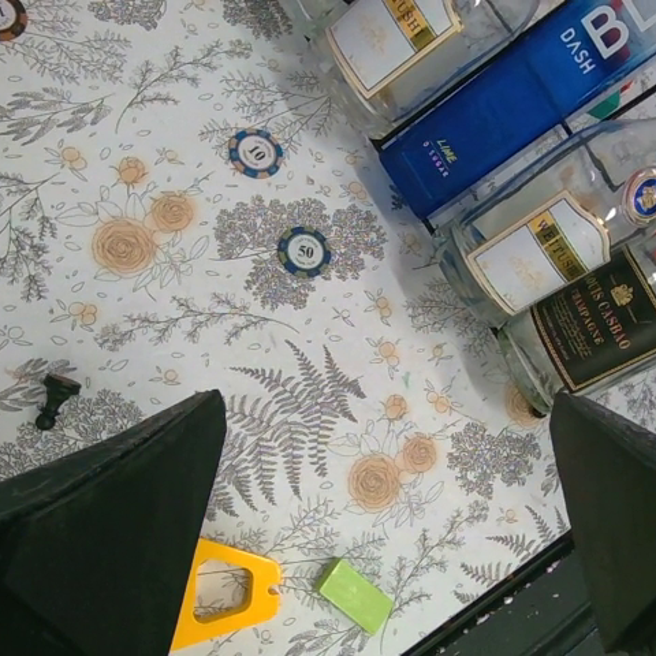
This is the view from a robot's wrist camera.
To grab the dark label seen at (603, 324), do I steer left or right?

I'm going with right.

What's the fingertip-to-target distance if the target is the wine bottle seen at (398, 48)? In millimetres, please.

Looks like 319 millimetres.

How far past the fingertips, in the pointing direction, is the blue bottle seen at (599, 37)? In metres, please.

Close to 0.303 metres.

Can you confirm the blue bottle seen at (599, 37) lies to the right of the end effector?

yes

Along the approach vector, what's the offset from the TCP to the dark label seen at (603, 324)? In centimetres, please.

It's 18.1 centimetres.

